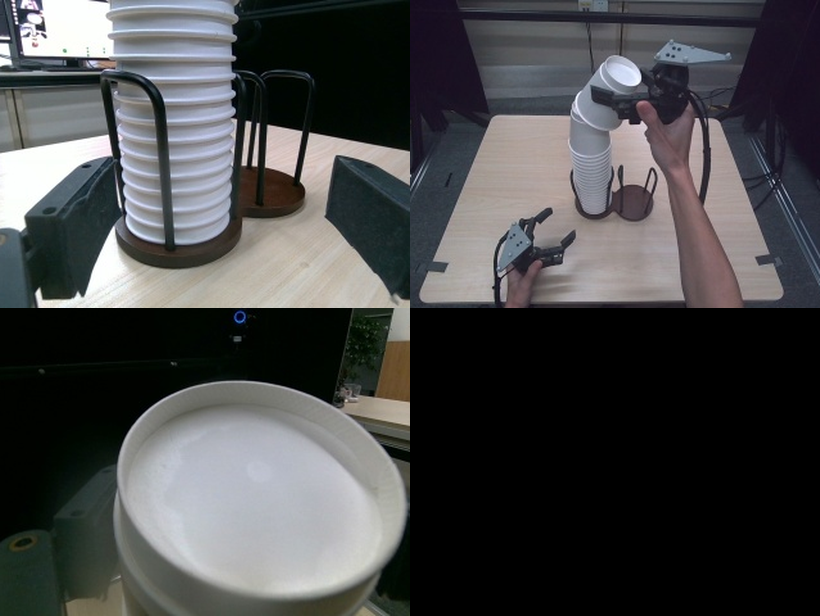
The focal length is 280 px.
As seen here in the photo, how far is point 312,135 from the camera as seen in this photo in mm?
558

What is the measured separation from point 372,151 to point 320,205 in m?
0.245

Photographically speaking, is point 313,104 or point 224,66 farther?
point 313,104

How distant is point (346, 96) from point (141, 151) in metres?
0.752

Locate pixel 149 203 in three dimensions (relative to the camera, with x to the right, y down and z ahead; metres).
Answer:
(-0.039, 0.034, 0.193)

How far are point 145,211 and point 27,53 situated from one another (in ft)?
5.631

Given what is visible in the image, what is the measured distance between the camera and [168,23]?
15.4 centimetres

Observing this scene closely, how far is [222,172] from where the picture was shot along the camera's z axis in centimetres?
20.0

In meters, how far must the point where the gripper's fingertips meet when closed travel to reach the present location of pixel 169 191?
0.071

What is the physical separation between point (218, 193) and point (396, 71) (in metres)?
0.696

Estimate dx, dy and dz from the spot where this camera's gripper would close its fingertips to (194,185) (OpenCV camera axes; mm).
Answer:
(-13, 14, 74)

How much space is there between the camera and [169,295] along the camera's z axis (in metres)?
0.172

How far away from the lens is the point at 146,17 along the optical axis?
155mm

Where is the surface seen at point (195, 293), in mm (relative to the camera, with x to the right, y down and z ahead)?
(-6, 88, 175)

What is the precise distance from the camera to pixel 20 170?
1.190 feet

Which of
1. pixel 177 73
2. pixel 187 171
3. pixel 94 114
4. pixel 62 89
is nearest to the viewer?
pixel 177 73

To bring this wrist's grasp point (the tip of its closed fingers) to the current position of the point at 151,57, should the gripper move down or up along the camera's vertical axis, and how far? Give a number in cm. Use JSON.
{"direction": "up", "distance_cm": 6.3}

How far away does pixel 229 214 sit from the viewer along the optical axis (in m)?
0.235

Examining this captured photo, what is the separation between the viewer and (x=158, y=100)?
0.499 ft

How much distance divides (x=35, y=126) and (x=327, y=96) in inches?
51.54

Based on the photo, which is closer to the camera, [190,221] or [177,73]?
[177,73]

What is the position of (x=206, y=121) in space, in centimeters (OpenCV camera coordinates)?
(0.1, -2.1, 17.6)

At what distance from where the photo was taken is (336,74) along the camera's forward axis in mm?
793

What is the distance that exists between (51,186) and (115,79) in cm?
22.0

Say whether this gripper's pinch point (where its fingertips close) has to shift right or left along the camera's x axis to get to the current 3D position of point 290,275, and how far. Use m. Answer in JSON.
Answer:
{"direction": "right", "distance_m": 0.053}

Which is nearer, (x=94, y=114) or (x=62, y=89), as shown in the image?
(x=62, y=89)

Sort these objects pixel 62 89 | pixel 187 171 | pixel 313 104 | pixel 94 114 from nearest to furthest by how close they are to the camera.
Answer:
pixel 187 171 < pixel 313 104 < pixel 62 89 < pixel 94 114
